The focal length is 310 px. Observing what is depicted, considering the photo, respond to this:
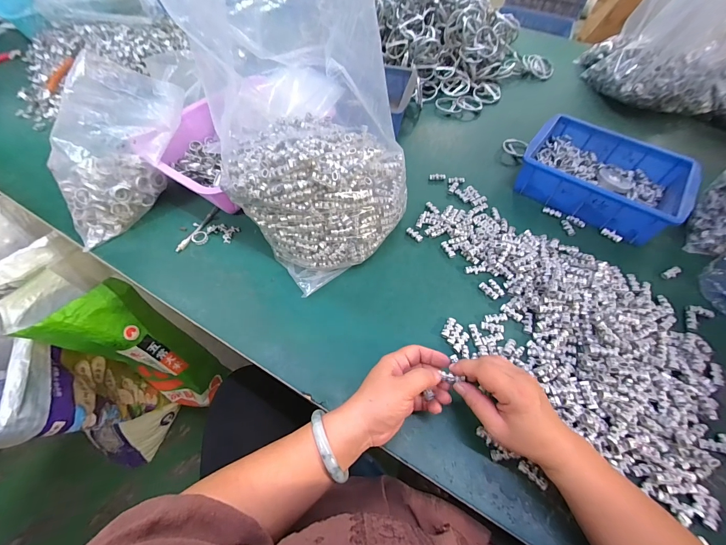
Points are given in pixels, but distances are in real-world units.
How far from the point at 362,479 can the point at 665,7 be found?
3.344 feet

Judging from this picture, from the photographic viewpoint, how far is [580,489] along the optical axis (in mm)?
275

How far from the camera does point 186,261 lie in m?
0.471

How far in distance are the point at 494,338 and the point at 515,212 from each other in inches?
9.66

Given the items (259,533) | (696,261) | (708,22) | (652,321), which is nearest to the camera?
(259,533)

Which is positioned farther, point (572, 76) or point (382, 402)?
point (572, 76)

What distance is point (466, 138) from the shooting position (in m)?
0.663

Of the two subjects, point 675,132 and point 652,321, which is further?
point 675,132

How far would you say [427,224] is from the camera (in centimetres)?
51.6

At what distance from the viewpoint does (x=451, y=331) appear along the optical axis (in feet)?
1.353

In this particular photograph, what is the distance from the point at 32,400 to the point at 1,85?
0.716 meters

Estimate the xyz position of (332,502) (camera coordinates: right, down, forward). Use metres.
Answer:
(-0.033, 0.249, 0.336)

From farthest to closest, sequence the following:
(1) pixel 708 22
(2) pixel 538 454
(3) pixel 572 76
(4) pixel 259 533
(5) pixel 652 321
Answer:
(3) pixel 572 76 > (1) pixel 708 22 > (5) pixel 652 321 > (2) pixel 538 454 > (4) pixel 259 533

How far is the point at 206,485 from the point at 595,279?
52.6cm

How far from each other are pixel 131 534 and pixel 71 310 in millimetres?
477

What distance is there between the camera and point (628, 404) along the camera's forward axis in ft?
1.137

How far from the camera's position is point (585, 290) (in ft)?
1.396

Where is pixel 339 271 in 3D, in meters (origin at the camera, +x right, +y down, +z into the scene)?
(-0.035, -0.002, 0.469)

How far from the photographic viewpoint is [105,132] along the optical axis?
430mm

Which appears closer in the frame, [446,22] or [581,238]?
[581,238]

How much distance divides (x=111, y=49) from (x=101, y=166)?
445 mm

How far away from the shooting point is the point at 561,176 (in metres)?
0.502

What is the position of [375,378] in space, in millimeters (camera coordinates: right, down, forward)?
(13, 108, 315)
